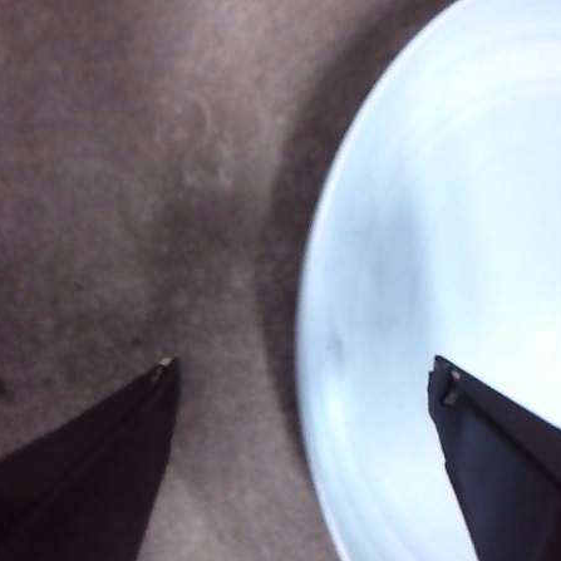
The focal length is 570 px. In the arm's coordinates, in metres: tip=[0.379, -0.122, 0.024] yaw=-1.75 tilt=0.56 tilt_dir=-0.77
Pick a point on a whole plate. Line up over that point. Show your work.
Whole plate: pixel (505, 229)
Where the gripper would land: (291, 373)
Offset right in the picture ~ 0.069 m
Offset up in the picture ~ 0.040 m
Picture right, in the arm's axes = (cos(yaw), sin(yaw)) = (cos(-1.75), sin(-1.75)) = (-0.178, -0.984)
Picture up, in the arm's axes = (-sin(yaw), cos(yaw)) = (0.984, -0.178)
Move = offset right * picture right + offset up * picture up = 0.069 * (-0.178, -0.984) + 0.040 * (0.984, -0.178) = (0.027, -0.075) m
Target = tip + move = (0.379, -0.122) + (0.027, -0.075) = (0.406, -0.197) m
Distance to move = sqrt(0.027**2 + (-0.075)**2) = 0.080 m
Lined up already (within 0.02 m)? 0.080 >= 0.02, so no
